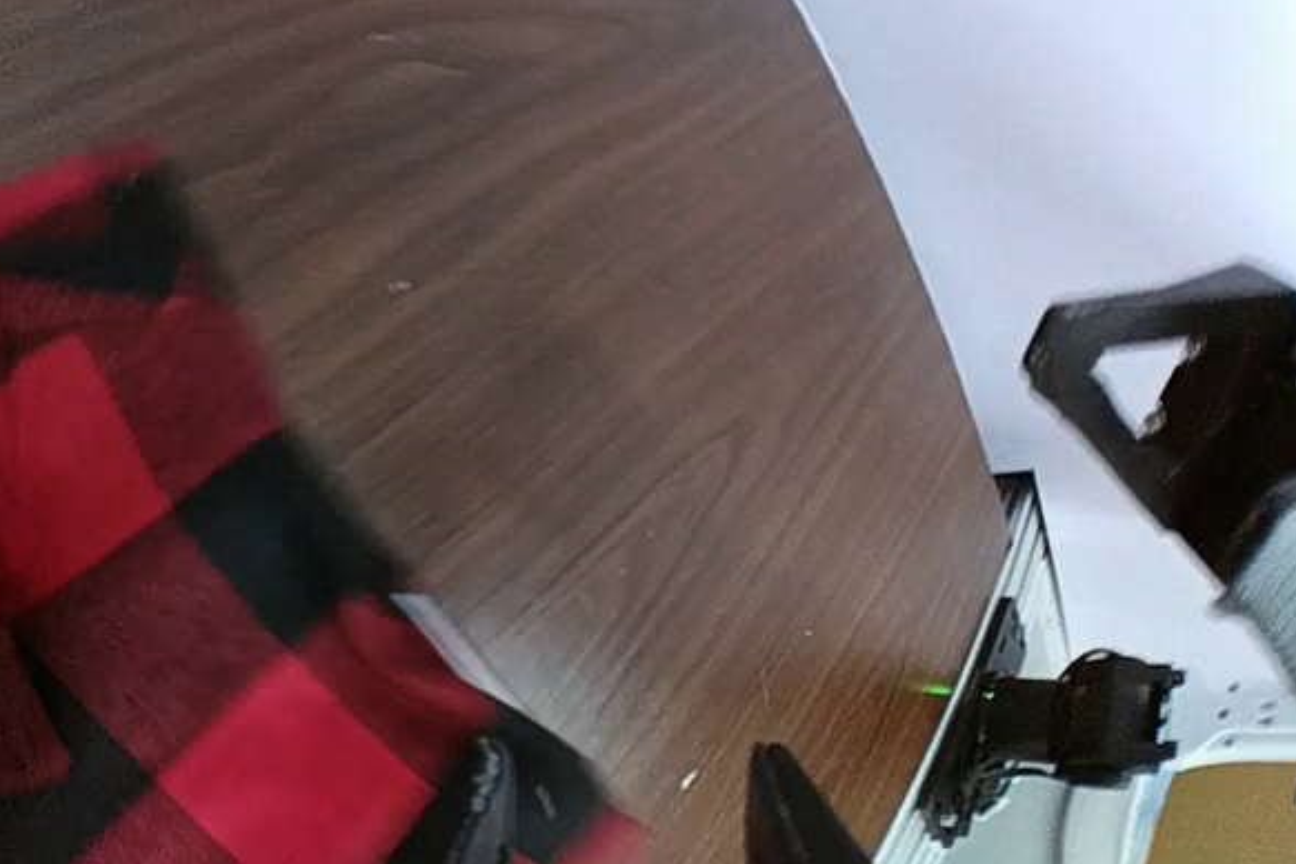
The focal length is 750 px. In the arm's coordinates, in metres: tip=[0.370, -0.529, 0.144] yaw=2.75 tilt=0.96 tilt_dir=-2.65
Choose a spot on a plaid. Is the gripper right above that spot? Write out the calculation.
Plaid: at (165, 689)
Going straight down, the gripper lands at: (310, 668)
Error right in the image ≈ -0.043 m
Error up in the image ≈ -0.007 m
Image right, in the arm's axes = (cos(yaw), sin(yaw)) = (cos(2.75), sin(2.75)) = (-0.924, 0.382)
Image up, in the arm's axes = (-sin(yaw), cos(yaw)) = (-0.382, -0.924)
Move = error right × image right + error up × image up = -0.043 × (-0.924, 0.382) + (-0.007) × (-0.382, -0.924) = (0.042, -0.010) m
New position = tip + move = (0.370, -0.529) + (0.042, -0.010) = (0.412, -0.539) m
Distance to move = √(0.042² + (-0.010)²) = 0.043 m
Lined up (within 0.02 m)? 0.043 ≥ 0.02, so no
